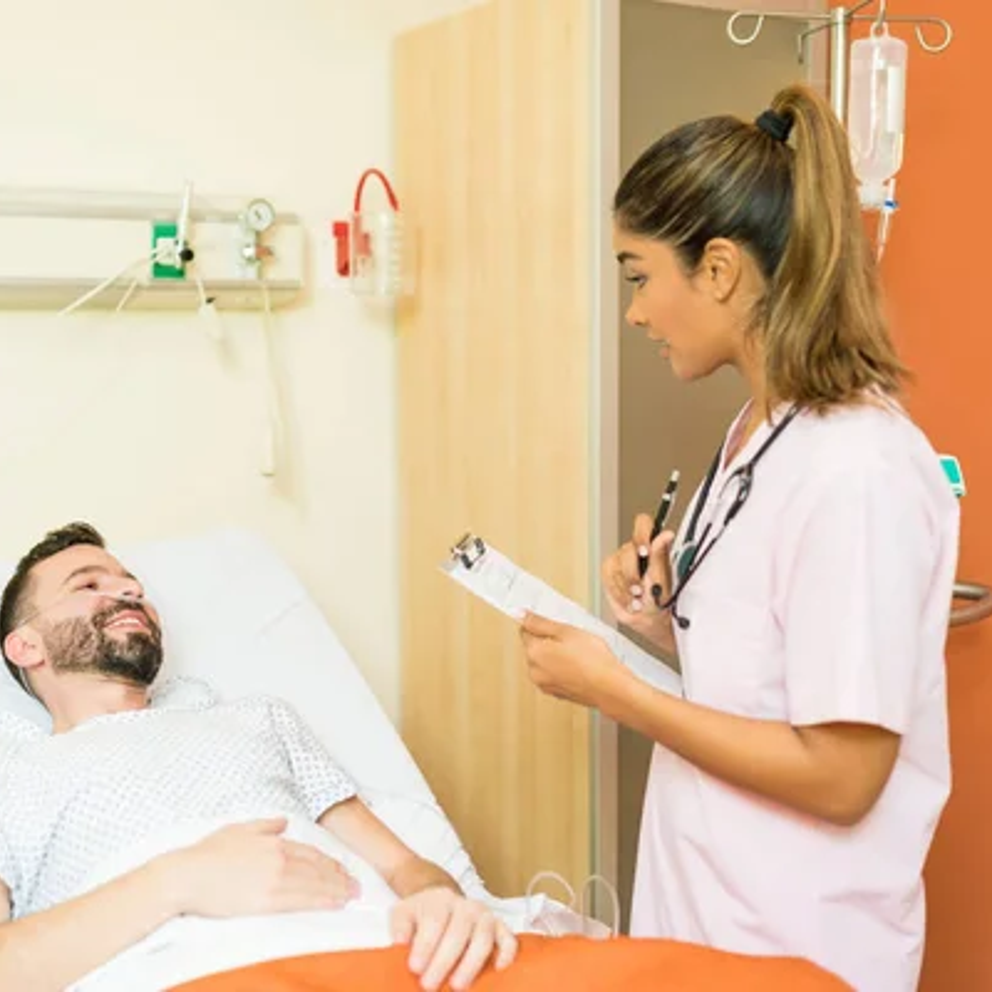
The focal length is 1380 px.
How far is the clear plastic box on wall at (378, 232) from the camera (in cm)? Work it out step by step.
Edges: (366, 168), (381, 305)
True span ≈ 24.9 cm
Span in pixels = √((381 − 366)² + (305 − 168)²) = 138 px
Depth = focal length × true span / span in pixels = 1380 × 24.9 / 138 = 249.0 cm
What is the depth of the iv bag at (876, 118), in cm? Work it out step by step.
Edges: (882, 33), (875, 203)
True span ≈ 25.2 cm
Span in pixels = √((882 − 875)² + (203 − 33)²) = 170 px
Depth = focal length × true span / span in pixels = 1380 × 25.2 / 170 = 204.6 cm
